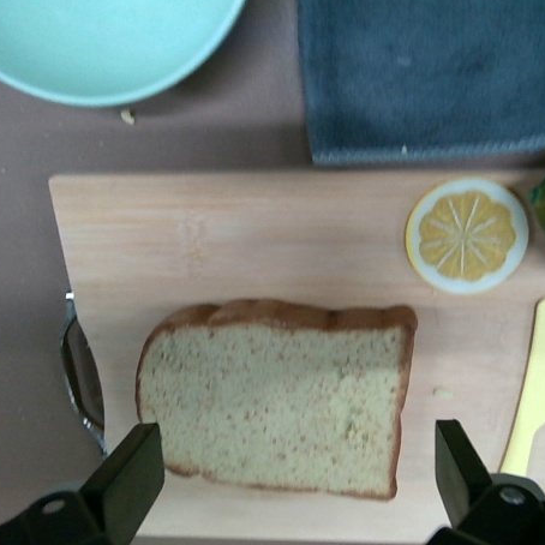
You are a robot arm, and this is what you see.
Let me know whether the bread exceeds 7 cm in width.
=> Yes
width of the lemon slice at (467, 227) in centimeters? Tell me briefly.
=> About 5.8 cm, judging by the image.
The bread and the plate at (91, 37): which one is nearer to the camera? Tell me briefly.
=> The plate sits closer.
